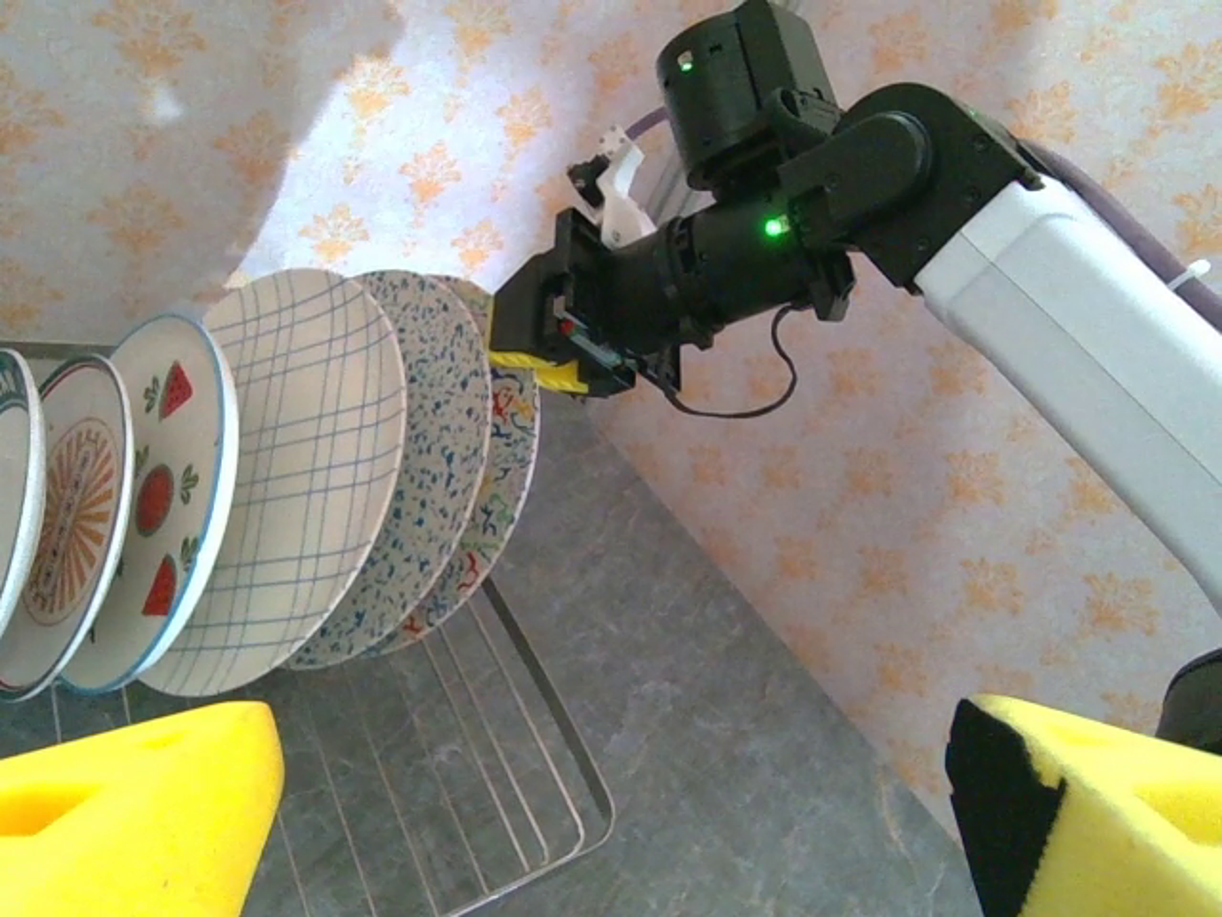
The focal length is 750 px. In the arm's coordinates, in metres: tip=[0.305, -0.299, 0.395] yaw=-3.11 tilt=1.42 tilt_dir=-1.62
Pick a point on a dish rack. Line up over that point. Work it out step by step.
Dish rack: pixel (443, 782)
Spot straight below the gripper: below the image
Gap right in the image ≈ 0.059 m
Gap up in the image ≈ 0.213 m
Image right, in the arm's axes = (cos(yaw), sin(yaw)) = (cos(-3.11), sin(-3.11)) = (-1.000, -0.032)
Image up, in the arm's axes = (-sin(yaw), cos(yaw)) = (0.032, -1.000)
Move = gap right * image right + gap up * image up = 0.059 * (-1.000, -0.032) + 0.213 * (0.032, -1.000) = (-0.052, -0.215) m
Goal = tip + move = (0.305, -0.299) + (-0.052, -0.215) = (0.253, -0.514) m
Length of the move = sqrt((-0.052)^2 + (-0.215)^2) = 0.221 m
Lined up before the move (within 0.02 m)? 0.221 >= 0.02, so no
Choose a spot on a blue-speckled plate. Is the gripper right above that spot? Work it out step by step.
Blue-speckled plate: pixel (434, 325)
Spot straight below the gripper: below the image
Gap right in the image ≈ -0.048 m
Gap up in the image ≈ 0.361 m
Image right, in the arm's axes = (cos(yaw), sin(yaw)) = (cos(-3.11), sin(-3.11)) = (-1.000, -0.032)
Image up, in the arm's axes = (-sin(yaw), cos(yaw)) = (0.032, -1.000)
Move = gap right * image right + gap up * image up = -0.048 * (-1.000, -0.032) + 0.361 * (0.032, -1.000) = (0.060, -0.359) m
Goal = tip + move = (0.305, -0.299) + (0.060, -0.359) = (0.365, -0.658) m
Length of the move = sqrt(0.060^2 + (-0.359)^2) = 0.364 m
Lined up (within 0.02 m)? 0.364 >= 0.02, so no
